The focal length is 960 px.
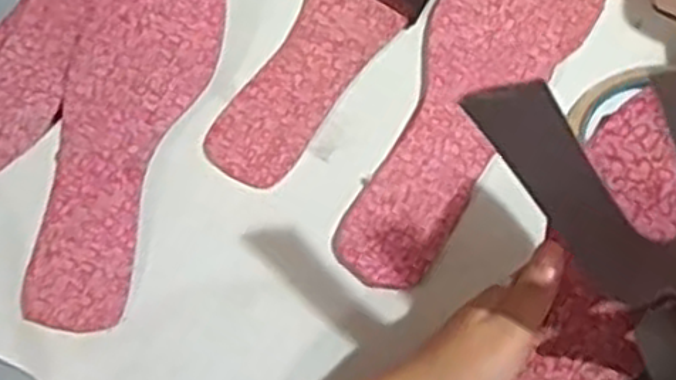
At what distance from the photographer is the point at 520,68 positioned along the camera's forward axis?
610 millimetres

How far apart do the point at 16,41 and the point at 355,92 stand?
21.8 cm

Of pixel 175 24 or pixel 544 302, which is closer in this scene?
pixel 544 302

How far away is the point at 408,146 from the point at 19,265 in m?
0.24

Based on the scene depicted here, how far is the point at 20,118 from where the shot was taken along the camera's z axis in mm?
628

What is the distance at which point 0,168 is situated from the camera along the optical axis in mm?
620

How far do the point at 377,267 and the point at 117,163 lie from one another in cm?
17.4

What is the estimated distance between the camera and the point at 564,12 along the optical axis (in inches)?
24.43

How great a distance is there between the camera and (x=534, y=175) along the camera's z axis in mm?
357

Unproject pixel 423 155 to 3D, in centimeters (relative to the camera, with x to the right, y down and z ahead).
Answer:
(5.4, -2.2, 60.5)

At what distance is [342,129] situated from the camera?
62.0cm

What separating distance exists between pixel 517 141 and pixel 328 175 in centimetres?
26.9

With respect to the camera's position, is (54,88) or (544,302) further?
(54,88)

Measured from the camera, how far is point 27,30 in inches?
25.39

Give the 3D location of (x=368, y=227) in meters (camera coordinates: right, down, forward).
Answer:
(0.019, 0.023, 0.595)

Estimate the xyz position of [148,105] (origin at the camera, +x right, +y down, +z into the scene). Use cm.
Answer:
(-11.8, -5.4, 62.6)

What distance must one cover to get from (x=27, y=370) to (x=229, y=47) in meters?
0.23

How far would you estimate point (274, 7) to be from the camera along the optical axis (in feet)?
2.13

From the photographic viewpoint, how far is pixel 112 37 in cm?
63.0

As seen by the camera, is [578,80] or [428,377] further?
[578,80]

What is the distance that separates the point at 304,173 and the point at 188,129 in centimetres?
7.9
